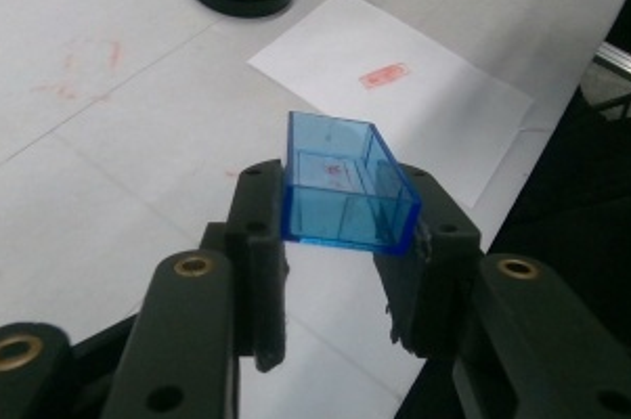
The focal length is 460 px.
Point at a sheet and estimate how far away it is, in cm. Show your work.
Location: (401, 99)
Opposite edges: (301, 23), (504, 156)
Size in the image = sqrt((504 - 301)**2 + (156 - 23)**2) = 243 px
True size ~ 14.6 cm
Depth = focal length * true size / size in the image = 460 * 14.6 / 243 = 27.6 cm
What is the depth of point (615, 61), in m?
1.227
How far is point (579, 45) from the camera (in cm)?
32.3
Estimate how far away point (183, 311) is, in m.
0.068
